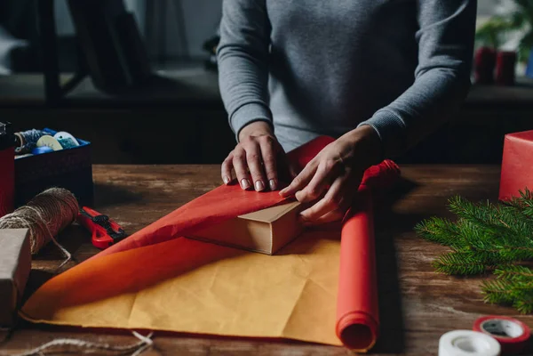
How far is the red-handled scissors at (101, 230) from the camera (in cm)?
89.0
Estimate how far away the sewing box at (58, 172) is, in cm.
102.1
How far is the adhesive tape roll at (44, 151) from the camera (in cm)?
101.1
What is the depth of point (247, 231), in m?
0.82
